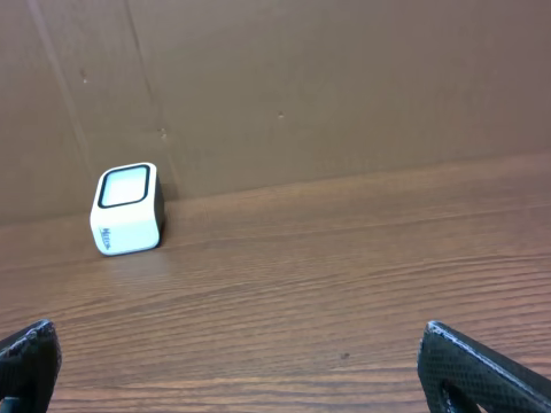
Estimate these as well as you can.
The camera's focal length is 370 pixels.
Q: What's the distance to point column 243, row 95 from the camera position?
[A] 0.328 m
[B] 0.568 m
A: [B] 0.568 m
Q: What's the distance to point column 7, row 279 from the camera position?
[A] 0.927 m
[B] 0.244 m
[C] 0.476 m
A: [C] 0.476 m
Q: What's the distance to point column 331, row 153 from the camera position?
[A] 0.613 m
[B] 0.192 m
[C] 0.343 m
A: [A] 0.613 m
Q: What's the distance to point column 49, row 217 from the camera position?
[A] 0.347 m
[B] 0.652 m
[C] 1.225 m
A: [B] 0.652 m
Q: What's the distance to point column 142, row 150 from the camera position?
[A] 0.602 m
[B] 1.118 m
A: [A] 0.602 m
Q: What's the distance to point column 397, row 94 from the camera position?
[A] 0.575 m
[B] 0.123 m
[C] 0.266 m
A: [A] 0.575 m
